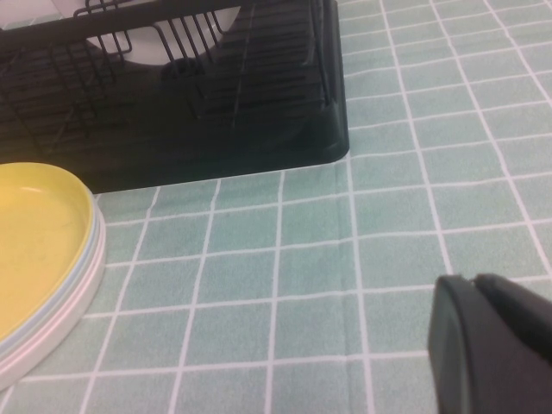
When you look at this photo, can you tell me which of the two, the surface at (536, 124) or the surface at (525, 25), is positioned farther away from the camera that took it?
The surface at (525, 25) is the more distant one.
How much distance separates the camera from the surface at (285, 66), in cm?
Close to 45.4cm.
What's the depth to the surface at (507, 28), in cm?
That's 43.9cm.
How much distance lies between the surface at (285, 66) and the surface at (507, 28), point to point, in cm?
18.8cm or so.
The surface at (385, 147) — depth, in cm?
35.9cm from the camera.
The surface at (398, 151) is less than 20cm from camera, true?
no
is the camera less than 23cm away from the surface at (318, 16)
no
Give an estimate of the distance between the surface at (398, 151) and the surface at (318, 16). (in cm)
Around 11.7cm.
